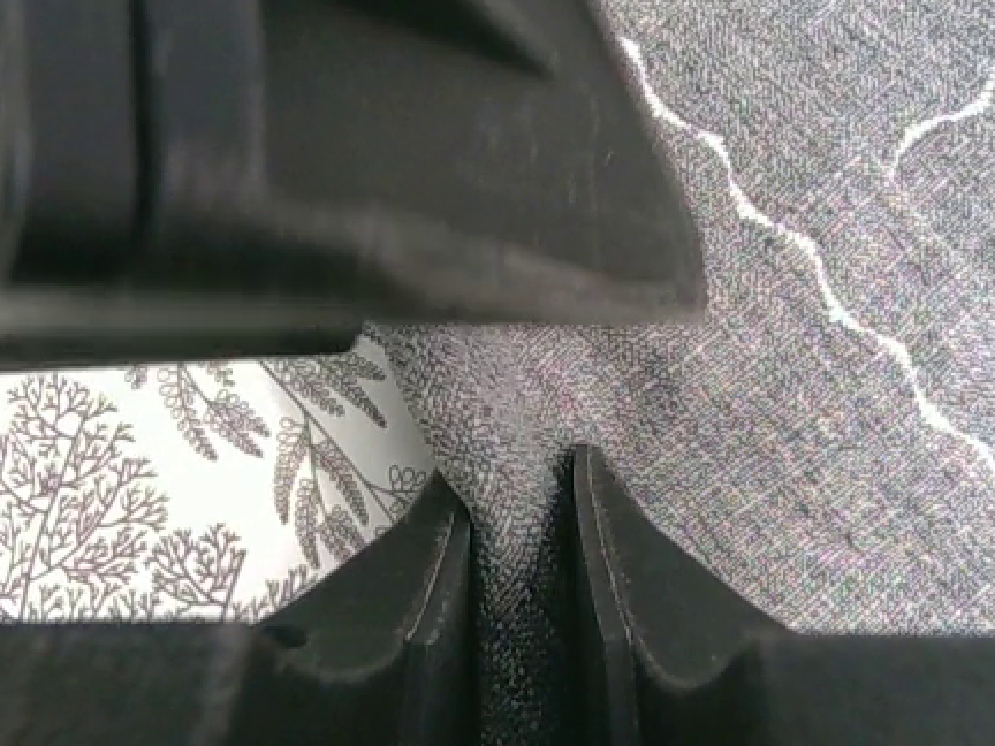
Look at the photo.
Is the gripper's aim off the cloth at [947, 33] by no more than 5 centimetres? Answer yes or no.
no

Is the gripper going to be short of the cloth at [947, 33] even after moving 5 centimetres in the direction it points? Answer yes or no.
yes

